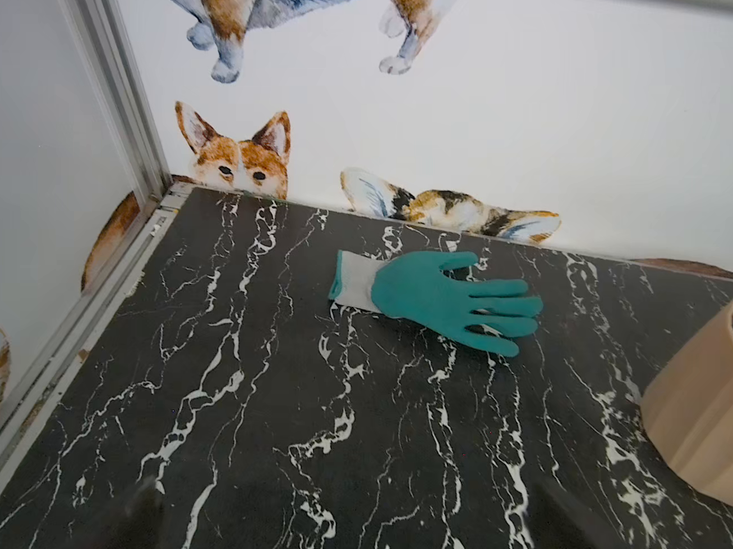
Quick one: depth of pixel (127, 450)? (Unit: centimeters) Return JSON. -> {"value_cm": 28.9}
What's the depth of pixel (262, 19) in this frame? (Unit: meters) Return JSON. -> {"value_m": 0.392}
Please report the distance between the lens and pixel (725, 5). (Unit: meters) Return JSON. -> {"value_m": 0.354}
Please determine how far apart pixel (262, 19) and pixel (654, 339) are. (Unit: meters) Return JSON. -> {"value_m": 0.530}
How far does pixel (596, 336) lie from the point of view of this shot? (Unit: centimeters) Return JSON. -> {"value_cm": 42.1}
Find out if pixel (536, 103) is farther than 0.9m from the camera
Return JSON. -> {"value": false}
